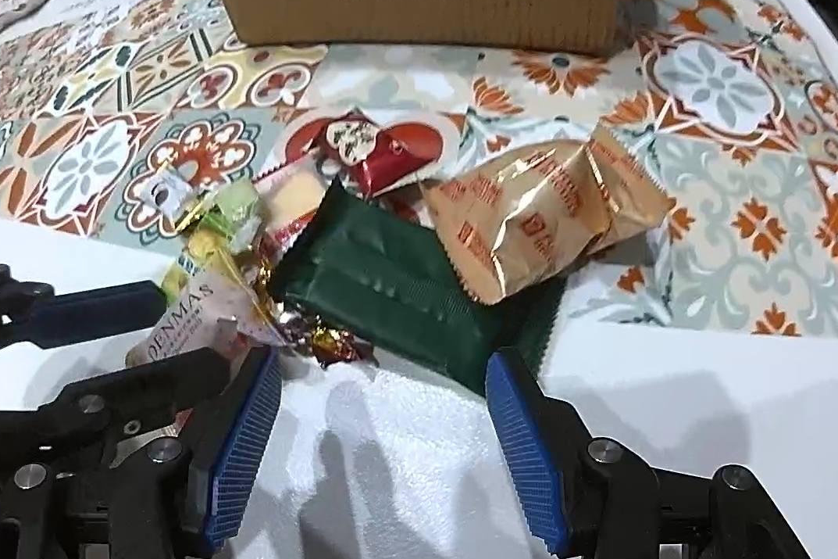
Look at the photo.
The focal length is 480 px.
If you walked around to the far side and faced the camera, would the dark green packet at (383, 283) be on your left or right relative to the golden biscuit packet at (540, 228)?
Right
Dragging a cursor across the photo from the right edge to the left edge, which would it pass first, the golden biscuit packet at (540, 228) or the dark green packet at (383, 283)?
The golden biscuit packet
